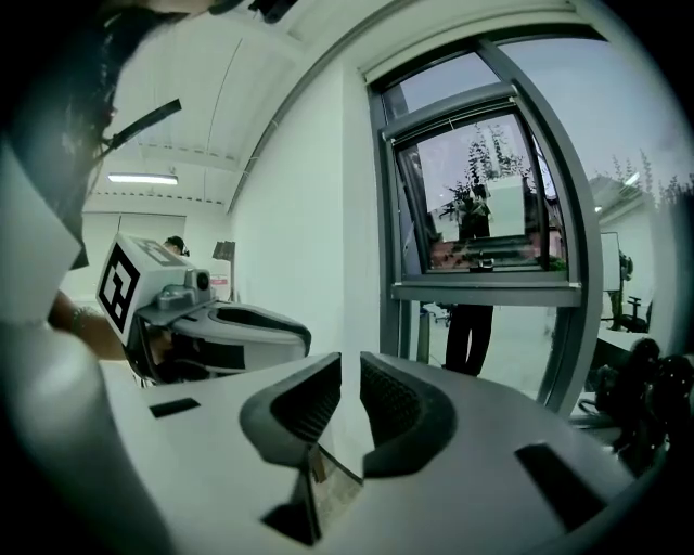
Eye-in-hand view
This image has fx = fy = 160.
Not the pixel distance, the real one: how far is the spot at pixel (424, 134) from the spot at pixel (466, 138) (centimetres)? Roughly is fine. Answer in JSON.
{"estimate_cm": 21}
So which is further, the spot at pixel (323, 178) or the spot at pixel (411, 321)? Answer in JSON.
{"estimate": "spot at pixel (411, 321)"}
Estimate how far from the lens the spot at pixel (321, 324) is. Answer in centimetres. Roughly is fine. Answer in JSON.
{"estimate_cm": 65}
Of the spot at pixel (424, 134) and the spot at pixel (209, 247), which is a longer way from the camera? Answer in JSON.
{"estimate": "spot at pixel (209, 247)"}
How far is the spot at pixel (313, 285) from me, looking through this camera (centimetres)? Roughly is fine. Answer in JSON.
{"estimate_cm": 69}
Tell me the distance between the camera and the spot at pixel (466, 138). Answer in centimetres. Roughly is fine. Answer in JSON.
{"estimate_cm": 48}
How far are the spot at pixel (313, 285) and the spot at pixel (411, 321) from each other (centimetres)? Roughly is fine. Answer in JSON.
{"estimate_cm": 60}
